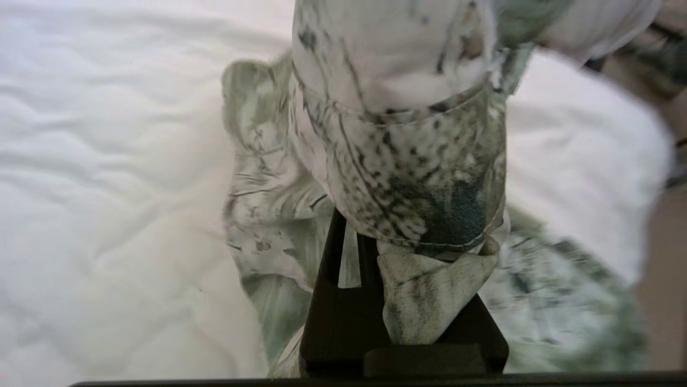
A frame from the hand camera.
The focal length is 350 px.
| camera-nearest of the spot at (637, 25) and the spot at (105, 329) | the spot at (105, 329) |
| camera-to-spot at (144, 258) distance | 27.5 cm |
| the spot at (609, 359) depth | 29.5 cm |
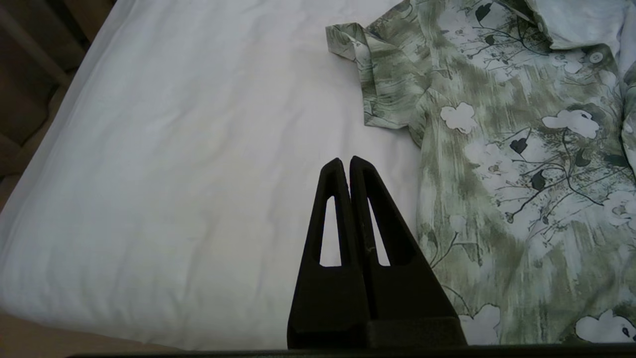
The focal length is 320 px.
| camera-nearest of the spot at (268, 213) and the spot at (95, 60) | the spot at (268, 213) |
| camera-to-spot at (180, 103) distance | 36.9 cm |
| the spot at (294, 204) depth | 30.8 cm |
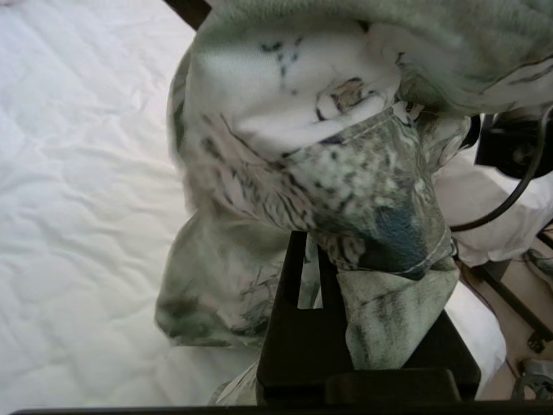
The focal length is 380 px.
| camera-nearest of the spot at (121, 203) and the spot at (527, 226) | the spot at (121, 203) |
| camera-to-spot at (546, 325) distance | 145.1 cm |
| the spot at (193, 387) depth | 43.6 cm |
